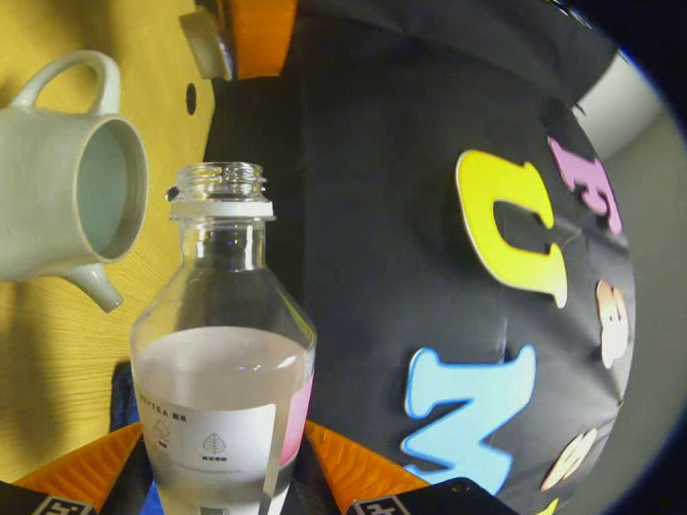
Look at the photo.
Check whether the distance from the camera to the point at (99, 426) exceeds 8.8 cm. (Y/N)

Y

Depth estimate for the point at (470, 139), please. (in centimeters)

~63.1 cm

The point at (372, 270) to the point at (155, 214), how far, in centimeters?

~30.6 cm

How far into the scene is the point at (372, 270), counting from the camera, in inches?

~18.8 in

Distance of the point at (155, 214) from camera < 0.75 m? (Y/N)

Y

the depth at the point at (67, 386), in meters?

~0.139 m

